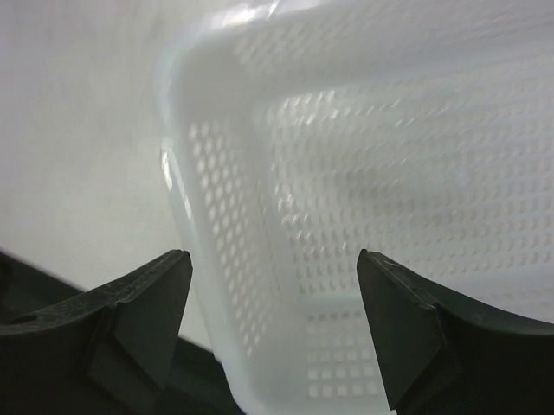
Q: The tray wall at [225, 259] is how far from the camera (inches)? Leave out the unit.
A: 9.6
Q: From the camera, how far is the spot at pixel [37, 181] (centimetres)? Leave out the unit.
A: 31.9
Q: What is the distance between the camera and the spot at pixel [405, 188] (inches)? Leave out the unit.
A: 11.2
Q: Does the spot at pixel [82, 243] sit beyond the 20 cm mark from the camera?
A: Yes
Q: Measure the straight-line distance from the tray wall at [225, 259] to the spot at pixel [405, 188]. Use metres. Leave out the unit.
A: 0.160
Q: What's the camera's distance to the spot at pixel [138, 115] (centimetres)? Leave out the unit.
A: 29.1
